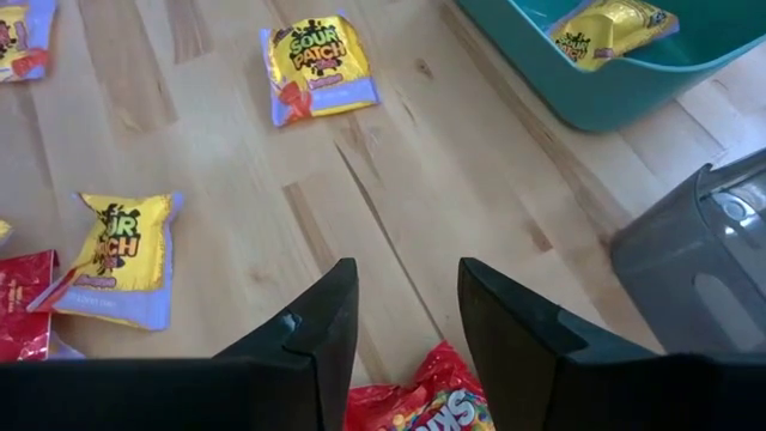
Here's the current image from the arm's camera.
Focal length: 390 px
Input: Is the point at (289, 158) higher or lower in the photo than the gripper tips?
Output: Higher
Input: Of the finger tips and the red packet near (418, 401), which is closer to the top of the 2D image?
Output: The finger tips
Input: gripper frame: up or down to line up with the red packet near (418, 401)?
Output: Down
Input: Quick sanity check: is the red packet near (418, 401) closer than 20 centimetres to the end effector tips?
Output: Yep
